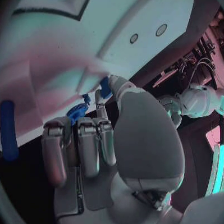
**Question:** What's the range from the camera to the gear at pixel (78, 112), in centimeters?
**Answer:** 18.1

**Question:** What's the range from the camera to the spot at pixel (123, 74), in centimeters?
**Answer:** 16.2

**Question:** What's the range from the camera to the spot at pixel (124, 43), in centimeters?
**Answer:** 7.6

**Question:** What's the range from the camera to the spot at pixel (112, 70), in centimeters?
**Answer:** 12.3

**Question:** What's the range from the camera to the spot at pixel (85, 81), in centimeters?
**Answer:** 10.5

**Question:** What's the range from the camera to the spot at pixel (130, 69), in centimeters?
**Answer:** 16.1

